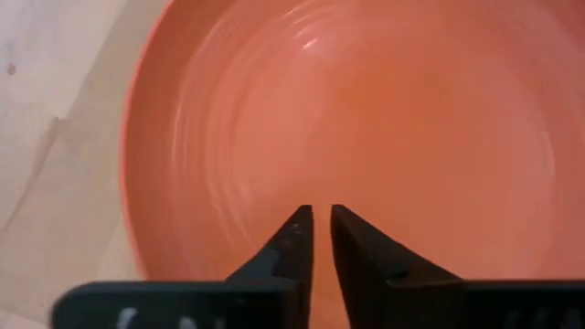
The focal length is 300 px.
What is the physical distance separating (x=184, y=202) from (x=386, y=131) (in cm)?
10.2

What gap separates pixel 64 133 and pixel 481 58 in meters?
0.221

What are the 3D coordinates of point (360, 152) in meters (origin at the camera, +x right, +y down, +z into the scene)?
(0.032, -0.008, 0.146)

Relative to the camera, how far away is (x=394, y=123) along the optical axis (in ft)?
0.490

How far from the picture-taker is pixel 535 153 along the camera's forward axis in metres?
0.151

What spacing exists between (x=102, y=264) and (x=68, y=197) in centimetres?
3.7

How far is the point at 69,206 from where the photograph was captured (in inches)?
5.66

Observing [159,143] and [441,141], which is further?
[441,141]

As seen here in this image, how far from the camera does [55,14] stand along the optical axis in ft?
0.514

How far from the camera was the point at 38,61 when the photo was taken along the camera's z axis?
15.3 cm

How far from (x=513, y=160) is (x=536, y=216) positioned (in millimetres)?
30

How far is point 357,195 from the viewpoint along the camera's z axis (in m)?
0.144

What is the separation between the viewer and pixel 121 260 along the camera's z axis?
141 mm

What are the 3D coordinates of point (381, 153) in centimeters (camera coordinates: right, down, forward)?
(4.3, -0.7, 14.7)

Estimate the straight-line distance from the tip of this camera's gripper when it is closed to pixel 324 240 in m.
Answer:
0.032

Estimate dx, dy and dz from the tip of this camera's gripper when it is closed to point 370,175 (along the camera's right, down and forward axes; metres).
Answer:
(0.027, -0.015, 0.035)

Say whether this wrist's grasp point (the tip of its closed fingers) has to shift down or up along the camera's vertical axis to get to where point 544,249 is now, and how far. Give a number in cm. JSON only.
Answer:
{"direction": "down", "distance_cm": 2.1}

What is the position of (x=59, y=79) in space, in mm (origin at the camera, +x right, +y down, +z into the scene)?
(-122, -46, 152)

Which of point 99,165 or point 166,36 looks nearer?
point 166,36

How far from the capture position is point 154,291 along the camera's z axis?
35mm

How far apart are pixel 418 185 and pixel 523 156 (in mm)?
59

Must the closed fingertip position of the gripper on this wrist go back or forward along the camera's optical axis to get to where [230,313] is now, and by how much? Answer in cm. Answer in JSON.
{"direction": "back", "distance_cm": 7.3}

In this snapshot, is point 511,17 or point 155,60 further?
point 511,17

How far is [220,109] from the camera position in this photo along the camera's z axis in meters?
0.141

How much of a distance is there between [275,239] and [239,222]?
0.212 feet
